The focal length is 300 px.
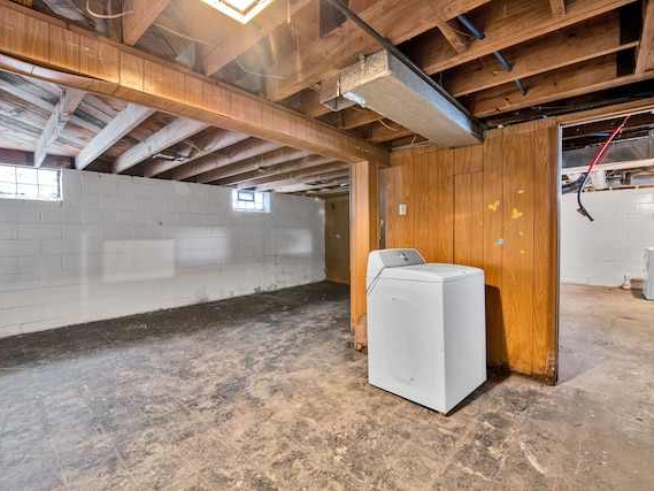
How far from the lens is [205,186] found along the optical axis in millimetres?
5218

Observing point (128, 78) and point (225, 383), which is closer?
point (128, 78)

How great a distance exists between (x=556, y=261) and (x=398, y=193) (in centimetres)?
142

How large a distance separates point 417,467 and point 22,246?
15.3ft

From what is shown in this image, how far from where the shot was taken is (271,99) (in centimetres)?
195

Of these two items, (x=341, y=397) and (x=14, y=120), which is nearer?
(x=341, y=397)

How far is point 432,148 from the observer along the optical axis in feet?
8.94

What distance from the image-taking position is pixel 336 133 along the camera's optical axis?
252 cm

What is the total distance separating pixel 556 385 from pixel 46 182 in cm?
573

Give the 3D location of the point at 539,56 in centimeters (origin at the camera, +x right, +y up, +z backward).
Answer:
(114, 101, -158)

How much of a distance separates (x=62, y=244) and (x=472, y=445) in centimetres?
481

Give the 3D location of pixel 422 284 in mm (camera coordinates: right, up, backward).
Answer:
(607, -247, -1893)

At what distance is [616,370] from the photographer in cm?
239

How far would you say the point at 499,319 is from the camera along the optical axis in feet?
7.89

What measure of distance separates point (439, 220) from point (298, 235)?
436 cm

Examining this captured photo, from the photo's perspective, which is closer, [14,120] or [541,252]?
[541,252]

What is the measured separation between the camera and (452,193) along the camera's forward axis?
2.63m

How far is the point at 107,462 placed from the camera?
5.16 ft

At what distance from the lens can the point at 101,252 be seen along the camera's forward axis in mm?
4188

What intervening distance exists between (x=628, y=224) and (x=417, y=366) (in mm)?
6582

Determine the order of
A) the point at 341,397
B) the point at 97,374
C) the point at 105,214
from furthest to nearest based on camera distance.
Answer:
the point at 105,214 → the point at 97,374 → the point at 341,397

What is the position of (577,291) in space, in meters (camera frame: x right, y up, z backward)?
(4.69, -0.86, -5.49)

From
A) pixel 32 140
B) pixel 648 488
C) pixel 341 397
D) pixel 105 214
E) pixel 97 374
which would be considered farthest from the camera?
pixel 105 214
